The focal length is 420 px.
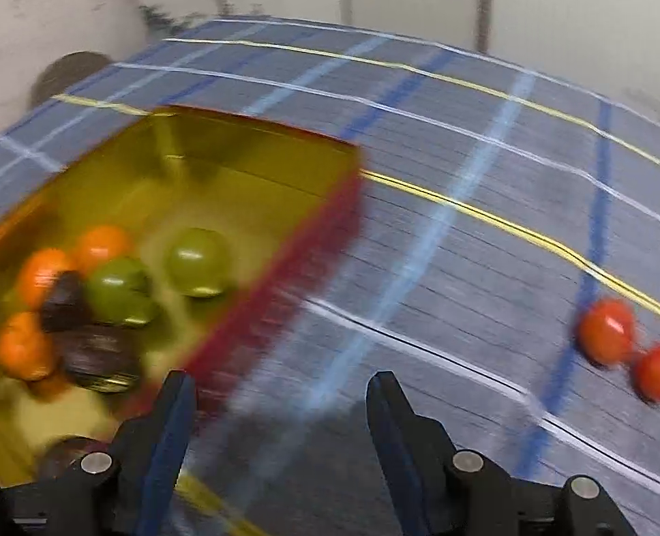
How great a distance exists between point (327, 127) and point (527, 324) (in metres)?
0.226

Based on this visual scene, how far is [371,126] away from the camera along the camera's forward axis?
0.338 meters

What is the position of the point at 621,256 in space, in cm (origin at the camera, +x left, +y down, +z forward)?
(-19.7, -0.9, 23.2)

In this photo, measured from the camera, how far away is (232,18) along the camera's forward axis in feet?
2.116

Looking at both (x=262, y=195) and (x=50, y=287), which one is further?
(x=262, y=195)

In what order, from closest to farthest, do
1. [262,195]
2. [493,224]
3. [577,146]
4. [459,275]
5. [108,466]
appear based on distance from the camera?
1. [108,466]
2. [459,275]
3. [493,224]
4. [262,195]
5. [577,146]

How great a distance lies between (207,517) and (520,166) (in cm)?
31.0

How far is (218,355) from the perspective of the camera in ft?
0.498

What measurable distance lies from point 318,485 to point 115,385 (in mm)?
100

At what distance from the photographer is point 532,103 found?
37.8 cm

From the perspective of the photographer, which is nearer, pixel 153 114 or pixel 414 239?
pixel 414 239

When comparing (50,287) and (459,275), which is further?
(459,275)

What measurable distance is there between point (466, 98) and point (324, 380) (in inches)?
12.79

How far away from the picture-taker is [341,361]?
0.191 m

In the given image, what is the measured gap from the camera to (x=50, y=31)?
117.5 centimetres

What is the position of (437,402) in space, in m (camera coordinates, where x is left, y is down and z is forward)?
(-0.048, 0.058, 0.174)

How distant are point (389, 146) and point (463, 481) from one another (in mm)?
279

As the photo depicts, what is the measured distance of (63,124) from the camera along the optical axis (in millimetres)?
395

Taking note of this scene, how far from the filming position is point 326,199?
192mm

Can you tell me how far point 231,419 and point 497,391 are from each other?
0.121 m

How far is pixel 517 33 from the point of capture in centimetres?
67.9

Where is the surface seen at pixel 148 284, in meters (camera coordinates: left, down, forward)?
(0.089, 0.008, 0.193)

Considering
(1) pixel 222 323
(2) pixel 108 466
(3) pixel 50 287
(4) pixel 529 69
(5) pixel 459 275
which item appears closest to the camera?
(2) pixel 108 466
